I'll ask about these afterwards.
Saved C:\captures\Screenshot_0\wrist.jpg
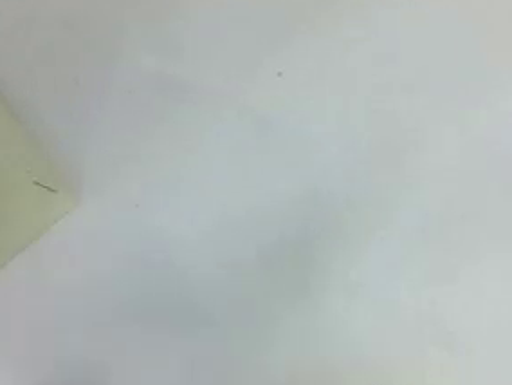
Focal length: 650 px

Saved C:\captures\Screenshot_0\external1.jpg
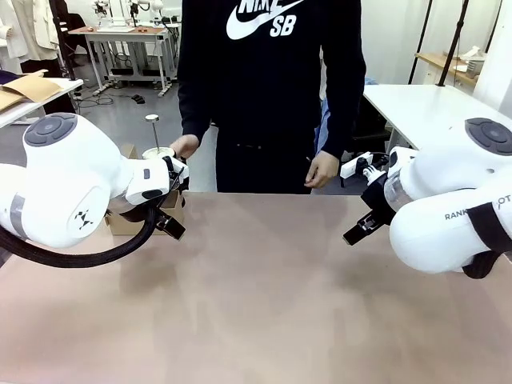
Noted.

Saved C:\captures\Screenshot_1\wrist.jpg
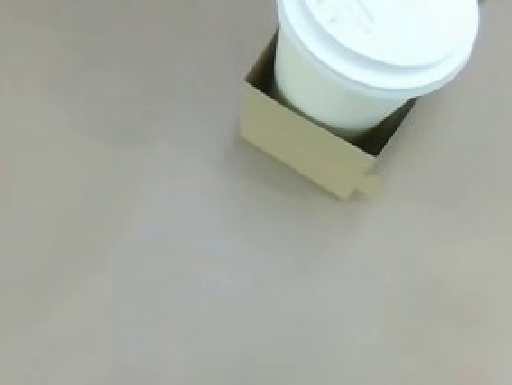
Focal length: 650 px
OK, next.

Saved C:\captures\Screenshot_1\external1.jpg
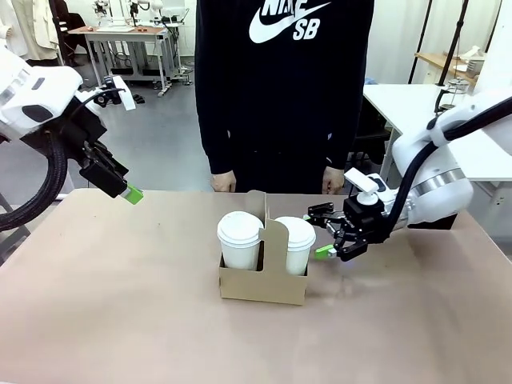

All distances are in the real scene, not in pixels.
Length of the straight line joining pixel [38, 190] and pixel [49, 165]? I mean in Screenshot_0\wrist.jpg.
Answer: ~3.4 centimeters
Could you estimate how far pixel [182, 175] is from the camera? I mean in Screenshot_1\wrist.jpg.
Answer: ~42.6 centimeters
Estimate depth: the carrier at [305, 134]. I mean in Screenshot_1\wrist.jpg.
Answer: ~36.4 centimeters
